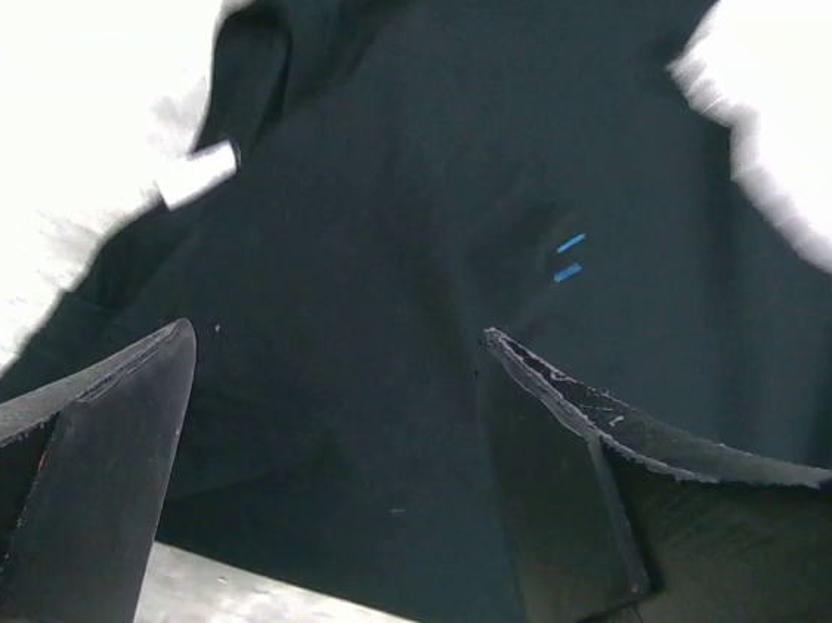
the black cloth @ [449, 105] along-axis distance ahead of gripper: 19.5cm
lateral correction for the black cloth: 5.5cm to the right
